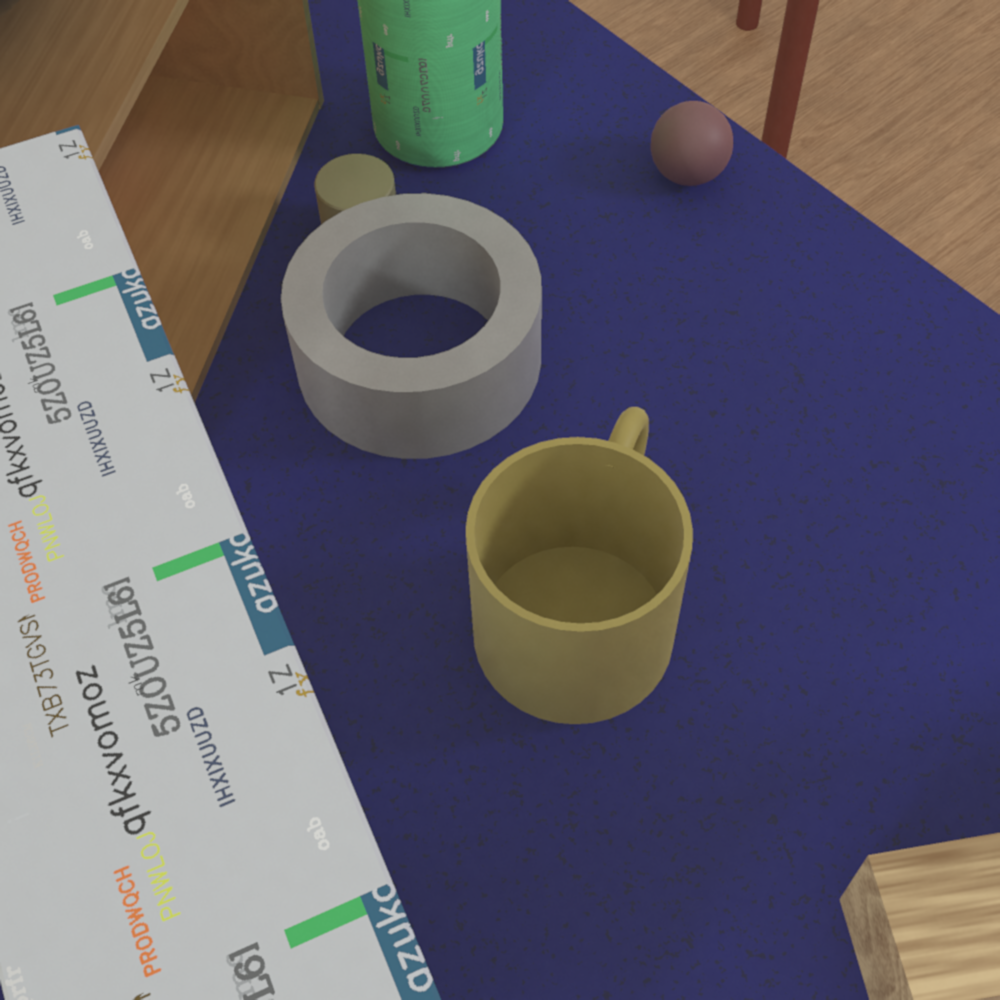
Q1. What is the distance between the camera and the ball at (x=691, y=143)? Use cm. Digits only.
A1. 65.1

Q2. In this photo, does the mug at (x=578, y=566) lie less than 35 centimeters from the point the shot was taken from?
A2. No.

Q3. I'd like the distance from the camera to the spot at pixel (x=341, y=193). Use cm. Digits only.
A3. 63.2

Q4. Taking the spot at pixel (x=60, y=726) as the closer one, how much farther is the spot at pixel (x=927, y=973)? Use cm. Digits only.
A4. 20.5

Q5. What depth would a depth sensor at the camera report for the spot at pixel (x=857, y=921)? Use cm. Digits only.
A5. 47.5

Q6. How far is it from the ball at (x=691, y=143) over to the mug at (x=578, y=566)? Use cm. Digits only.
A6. 22.2

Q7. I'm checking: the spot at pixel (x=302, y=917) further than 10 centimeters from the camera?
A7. Yes.

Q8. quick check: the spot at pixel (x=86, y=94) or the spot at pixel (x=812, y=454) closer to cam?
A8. spot at pixel (x=86, y=94)

